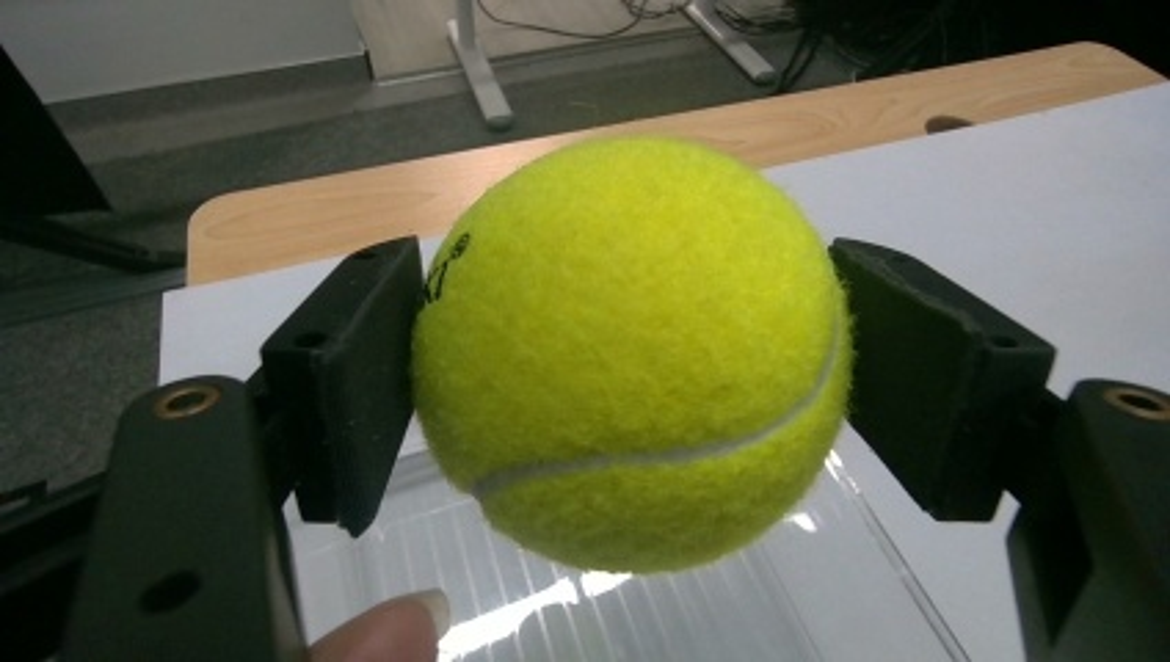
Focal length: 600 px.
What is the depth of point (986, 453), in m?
0.081
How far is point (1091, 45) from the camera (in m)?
0.572
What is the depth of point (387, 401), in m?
0.092
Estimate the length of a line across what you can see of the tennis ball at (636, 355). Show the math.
Actual size ≈ 6.8 cm
Endpoints: (415, 355), (848, 355)
Size in the image = 848 − 415 = 433 px
